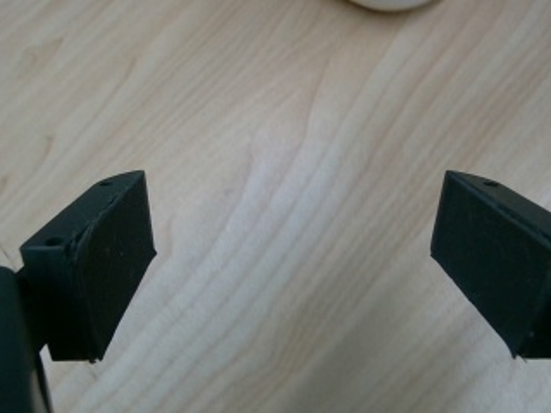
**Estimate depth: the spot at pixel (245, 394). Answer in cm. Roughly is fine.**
14 cm

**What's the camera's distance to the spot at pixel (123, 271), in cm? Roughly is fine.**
8 cm

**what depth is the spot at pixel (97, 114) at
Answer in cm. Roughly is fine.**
20 cm

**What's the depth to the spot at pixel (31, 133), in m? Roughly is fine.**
0.21 m

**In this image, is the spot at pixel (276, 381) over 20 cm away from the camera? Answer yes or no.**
no

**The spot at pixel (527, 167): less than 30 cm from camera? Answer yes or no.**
yes

